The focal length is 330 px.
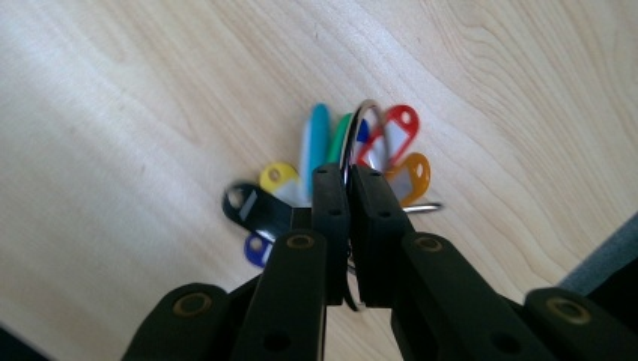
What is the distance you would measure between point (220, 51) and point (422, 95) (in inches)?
4.32

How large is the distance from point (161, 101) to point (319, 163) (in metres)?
0.083

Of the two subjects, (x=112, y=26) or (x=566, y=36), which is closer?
(x=112, y=26)

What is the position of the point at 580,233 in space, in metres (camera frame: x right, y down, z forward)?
(0.181, 0.037, 0.225)

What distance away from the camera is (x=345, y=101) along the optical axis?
176 millimetres

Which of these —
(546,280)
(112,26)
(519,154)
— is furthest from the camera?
(546,280)

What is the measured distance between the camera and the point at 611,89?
8.14 inches

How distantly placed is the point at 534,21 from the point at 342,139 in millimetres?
135

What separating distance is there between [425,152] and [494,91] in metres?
0.055

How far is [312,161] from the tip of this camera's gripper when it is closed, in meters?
0.063

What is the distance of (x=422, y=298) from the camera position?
62 mm

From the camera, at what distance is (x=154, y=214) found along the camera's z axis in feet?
0.551

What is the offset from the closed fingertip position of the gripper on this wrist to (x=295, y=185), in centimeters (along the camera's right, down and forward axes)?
(-2.1, -0.4, 6.7)

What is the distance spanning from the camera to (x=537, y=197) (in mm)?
212

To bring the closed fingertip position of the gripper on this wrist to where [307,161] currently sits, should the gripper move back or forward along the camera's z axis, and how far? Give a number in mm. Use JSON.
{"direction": "forward", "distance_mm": 61}

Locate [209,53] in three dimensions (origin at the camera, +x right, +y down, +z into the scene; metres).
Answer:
(-0.053, -0.062, 0.158)

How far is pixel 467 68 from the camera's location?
185 mm

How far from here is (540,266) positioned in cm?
22.4

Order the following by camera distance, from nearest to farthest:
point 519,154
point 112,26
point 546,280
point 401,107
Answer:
point 112,26, point 401,107, point 519,154, point 546,280

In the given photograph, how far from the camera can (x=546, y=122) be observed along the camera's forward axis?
7.97 inches

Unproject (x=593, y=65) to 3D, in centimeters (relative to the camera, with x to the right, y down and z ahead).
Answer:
(17.0, -7.1, 20.1)

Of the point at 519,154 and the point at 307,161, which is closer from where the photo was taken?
the point at 307,161

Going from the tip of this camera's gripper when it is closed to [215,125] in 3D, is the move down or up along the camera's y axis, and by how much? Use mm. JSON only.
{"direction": "up", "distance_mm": 34}

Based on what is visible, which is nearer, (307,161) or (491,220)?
(307,161)

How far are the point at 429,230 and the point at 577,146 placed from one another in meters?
0.113

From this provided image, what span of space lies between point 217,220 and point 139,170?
0.150ft

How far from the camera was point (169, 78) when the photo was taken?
157 millimetres
